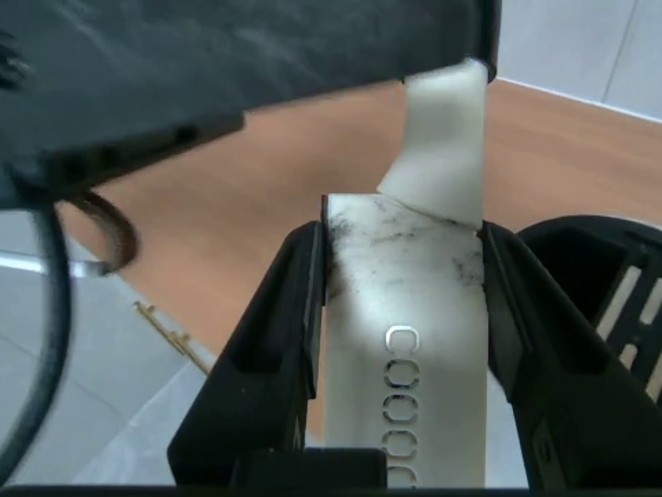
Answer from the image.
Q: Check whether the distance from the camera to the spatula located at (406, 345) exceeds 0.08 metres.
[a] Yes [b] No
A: a
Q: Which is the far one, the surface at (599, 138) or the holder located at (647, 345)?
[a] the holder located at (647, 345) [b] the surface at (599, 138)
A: b
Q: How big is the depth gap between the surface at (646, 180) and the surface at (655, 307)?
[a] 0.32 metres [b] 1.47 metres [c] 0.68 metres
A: a
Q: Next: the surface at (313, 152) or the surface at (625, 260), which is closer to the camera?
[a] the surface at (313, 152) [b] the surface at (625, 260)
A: b
